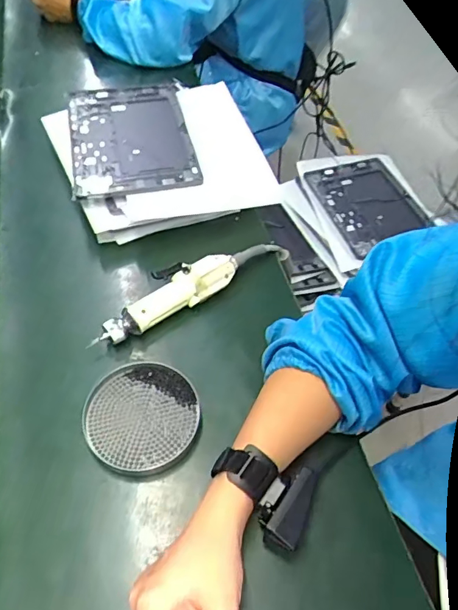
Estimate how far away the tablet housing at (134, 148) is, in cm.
70.4
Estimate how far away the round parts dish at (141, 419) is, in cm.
49.0
